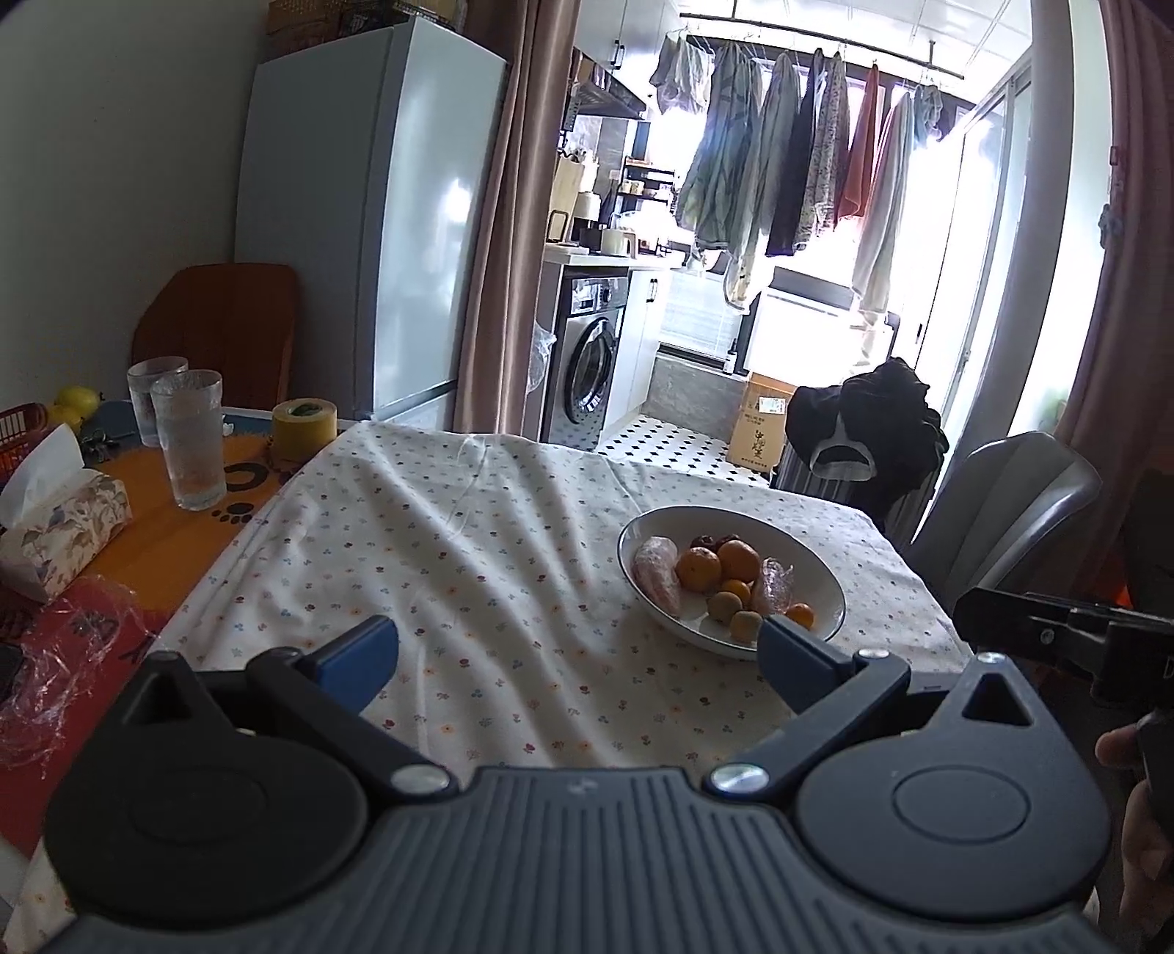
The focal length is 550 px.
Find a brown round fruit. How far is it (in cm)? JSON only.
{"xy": [698, 568], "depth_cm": 45.1}
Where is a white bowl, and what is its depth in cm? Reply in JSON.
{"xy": [682, 525], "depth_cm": 51.6}
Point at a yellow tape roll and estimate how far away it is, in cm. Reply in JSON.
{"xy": [303, 422], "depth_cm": 55.7}
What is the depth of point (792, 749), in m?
0.064
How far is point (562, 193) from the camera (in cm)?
167.3
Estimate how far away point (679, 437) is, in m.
2.888
